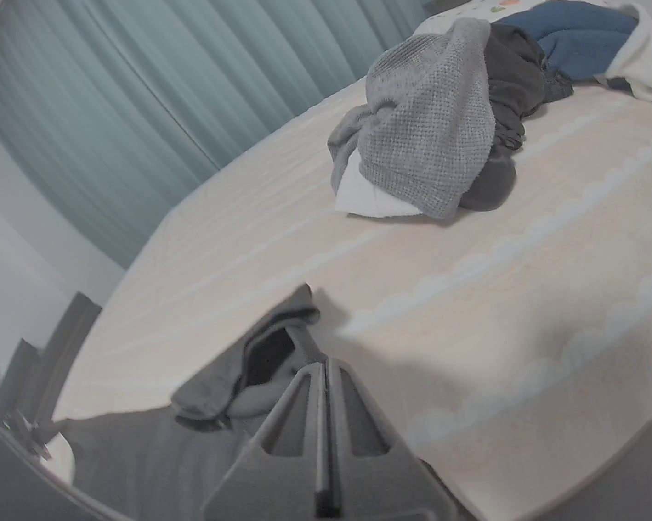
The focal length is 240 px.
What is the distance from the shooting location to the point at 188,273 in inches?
16.01

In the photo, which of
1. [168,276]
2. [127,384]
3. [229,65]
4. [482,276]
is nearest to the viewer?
[482,276]

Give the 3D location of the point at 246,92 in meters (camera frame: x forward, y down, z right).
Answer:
(1.096, -0.932, -0.442)

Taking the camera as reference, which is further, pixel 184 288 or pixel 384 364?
pixel 184 288

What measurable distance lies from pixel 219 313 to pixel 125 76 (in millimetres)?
1740

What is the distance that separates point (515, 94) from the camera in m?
0.16

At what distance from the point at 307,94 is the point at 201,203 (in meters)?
0.86

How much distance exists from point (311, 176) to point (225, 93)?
120.7cm

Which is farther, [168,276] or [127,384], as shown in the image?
[168,276]

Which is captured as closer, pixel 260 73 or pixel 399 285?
pixel 399 285

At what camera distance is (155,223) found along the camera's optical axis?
1670 mm

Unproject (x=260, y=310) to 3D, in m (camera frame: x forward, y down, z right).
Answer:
(0.227, 0.049, -0.064)

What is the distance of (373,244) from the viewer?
0.20 m

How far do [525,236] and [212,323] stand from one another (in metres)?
0.30

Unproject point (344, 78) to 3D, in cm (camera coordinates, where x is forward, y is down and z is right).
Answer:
(108.5, -98.6, 10.6)

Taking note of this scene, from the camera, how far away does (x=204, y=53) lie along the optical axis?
3.041 ft

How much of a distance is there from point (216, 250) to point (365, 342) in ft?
1.09

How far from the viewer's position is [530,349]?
0.314 feet

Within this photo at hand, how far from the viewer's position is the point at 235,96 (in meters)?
1.11

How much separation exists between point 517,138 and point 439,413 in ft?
0.73

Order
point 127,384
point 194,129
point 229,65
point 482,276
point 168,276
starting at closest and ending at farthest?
point 482,276 < point 127,384 < point 168,276 < point 229,65 < point 194,129

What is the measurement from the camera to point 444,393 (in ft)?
0.36

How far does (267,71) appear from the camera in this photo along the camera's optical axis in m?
1.03
